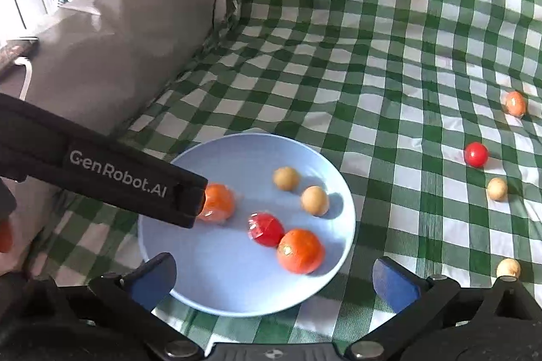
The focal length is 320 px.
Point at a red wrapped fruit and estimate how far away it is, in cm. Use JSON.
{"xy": [265, 229], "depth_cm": 26.5}
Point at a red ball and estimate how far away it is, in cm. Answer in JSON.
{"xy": [476, 154], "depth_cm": 32.7}
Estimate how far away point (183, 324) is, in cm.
23.5
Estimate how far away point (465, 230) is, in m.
0.285
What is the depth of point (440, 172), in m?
0.333
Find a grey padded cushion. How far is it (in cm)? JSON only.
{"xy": [118, 40], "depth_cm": 32.5}
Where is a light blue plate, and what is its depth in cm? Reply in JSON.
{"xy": [236, 293], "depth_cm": 24.8}
